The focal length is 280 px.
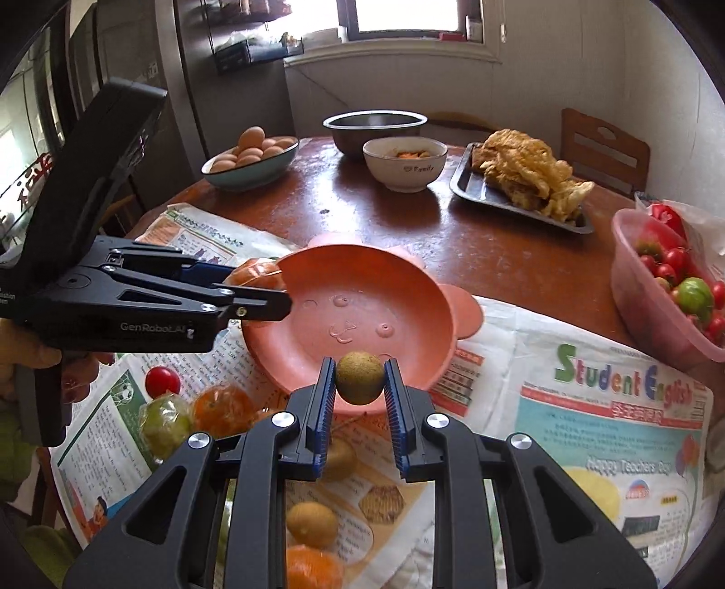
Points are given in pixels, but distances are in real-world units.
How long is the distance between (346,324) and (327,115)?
3.884 feet

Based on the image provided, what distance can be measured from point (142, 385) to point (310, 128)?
1253mm

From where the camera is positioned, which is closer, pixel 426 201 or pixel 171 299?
pixel 171 299

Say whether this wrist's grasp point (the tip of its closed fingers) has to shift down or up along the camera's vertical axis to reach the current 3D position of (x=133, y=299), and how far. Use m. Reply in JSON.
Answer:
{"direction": "up", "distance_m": 0.036}

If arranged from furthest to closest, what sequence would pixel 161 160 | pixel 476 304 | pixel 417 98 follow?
1. pixel 417 98
2. pixel 161 160
3. pixel 476 304

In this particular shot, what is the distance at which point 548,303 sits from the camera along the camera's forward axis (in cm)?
20.7

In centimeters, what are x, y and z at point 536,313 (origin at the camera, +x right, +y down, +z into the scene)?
(15.1, 1.2, 20.2)

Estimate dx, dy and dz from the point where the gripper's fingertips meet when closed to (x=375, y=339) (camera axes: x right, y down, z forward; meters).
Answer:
(0.010, -0.008, 0.067)

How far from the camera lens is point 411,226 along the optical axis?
0.976 feet

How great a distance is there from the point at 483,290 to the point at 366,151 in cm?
23.2

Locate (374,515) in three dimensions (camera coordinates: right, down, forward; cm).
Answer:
(0.8, 11.8, 11.8)

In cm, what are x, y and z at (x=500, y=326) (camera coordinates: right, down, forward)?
(10.8, 2.1, 19.3)

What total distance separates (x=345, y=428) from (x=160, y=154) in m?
1.023

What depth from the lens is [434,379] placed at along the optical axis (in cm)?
14.3

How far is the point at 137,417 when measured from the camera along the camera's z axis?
15.8cm

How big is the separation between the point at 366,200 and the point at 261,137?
265 millimetres

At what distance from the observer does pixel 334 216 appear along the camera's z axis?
0.324 m

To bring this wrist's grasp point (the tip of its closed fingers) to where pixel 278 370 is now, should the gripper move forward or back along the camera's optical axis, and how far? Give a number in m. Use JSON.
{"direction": "forward", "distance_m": 0.038}

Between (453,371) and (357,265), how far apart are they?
0.117 metres

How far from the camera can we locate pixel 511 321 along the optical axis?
0.196 meters

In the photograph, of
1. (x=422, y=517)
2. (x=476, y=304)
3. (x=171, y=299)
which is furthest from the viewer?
(x=476, y=304)

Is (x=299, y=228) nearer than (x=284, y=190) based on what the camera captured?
Yes

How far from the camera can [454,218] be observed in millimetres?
305

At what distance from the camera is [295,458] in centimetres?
6.3

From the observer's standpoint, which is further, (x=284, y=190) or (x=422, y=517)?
(x=284, y=190)

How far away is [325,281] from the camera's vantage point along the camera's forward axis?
0.765ft

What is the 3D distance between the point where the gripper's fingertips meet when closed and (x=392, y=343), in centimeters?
6.7
